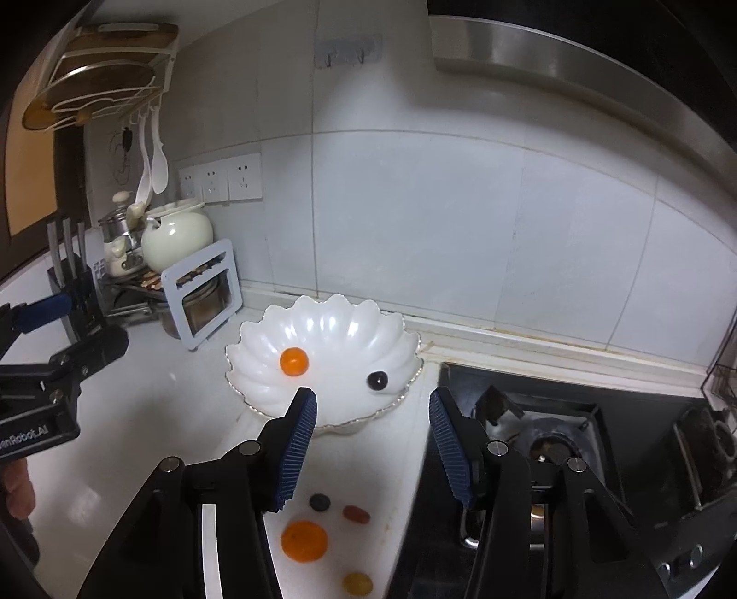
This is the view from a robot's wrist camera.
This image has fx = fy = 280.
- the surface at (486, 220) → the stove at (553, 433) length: 32 centimeters.
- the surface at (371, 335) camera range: 49 centimeters.
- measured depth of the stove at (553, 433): 28 centimeters.
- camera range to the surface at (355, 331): 50 centimeters.
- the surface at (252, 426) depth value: 34 centimeters.
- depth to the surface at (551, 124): 28 centimeters.
